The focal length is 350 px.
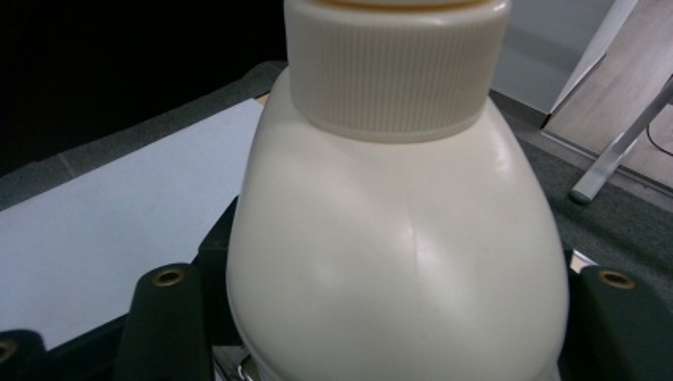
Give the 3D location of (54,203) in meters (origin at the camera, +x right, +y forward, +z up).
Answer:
(-0.269, 0.327, -0.013)

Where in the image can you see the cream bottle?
(397, 238)

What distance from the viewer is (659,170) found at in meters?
1.304

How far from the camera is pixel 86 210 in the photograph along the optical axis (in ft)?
1.062

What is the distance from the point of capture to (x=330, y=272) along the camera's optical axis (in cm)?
6.0

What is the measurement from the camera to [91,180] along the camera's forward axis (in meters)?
0.349

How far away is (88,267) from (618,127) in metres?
1.882

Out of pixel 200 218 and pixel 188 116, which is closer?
pixel 200 218

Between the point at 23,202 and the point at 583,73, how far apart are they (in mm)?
1933

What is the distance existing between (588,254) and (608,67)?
130.5 centimetres

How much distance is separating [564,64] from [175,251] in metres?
1.497

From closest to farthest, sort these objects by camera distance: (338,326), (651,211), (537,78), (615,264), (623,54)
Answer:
(338,326), (615,264), (651,211), (537,78), (623,54)

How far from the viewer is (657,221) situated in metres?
1.140

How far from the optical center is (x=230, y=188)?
34.8 cm

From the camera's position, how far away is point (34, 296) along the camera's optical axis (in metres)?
0.267

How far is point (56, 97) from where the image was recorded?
113.8cm

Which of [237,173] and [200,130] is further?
[200,130]

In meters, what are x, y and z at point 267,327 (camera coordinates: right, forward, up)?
(-0.012, 0.060, -0.024)
